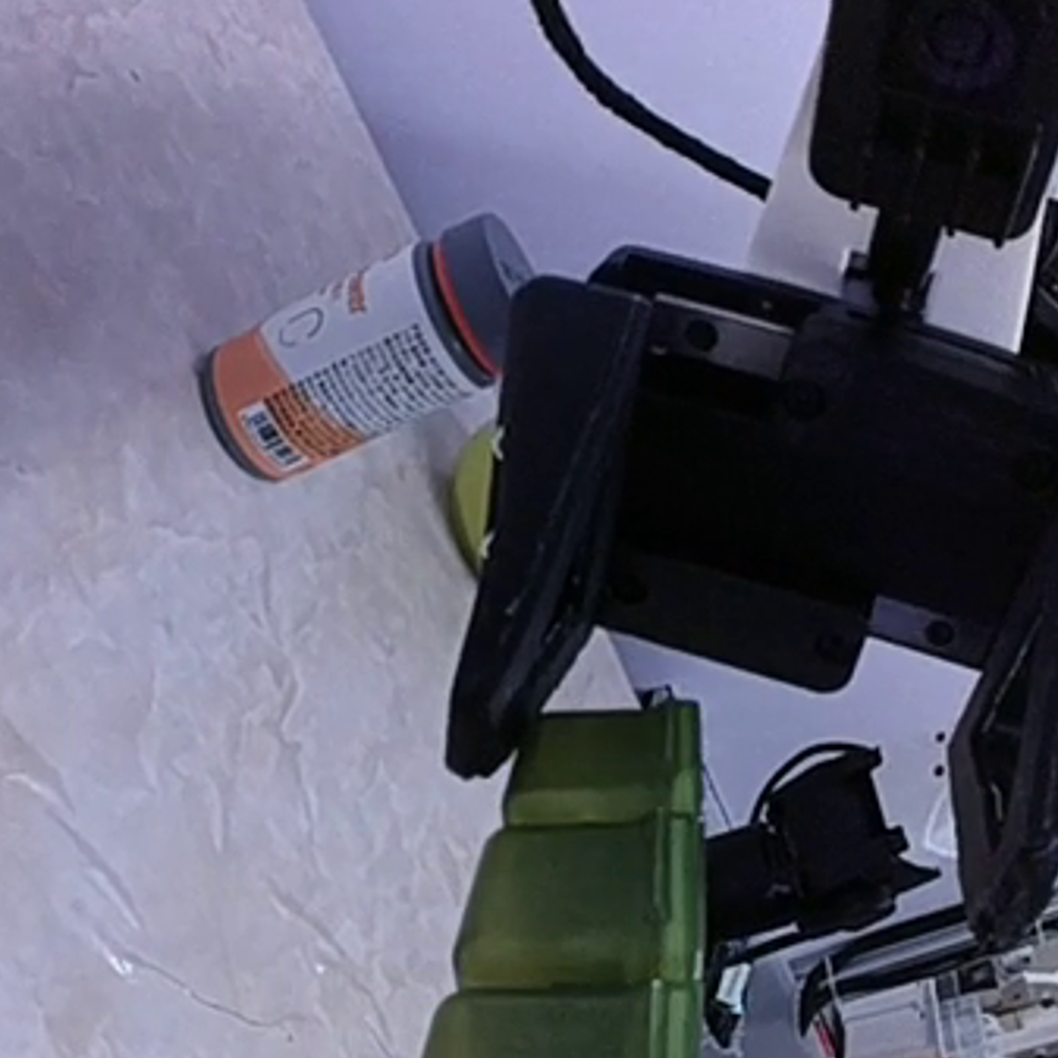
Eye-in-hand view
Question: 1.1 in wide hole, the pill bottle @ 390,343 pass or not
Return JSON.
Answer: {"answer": false}

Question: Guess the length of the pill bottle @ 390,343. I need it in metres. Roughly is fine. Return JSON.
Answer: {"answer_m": 0.11}

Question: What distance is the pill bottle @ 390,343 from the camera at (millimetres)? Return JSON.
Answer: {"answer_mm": 325}

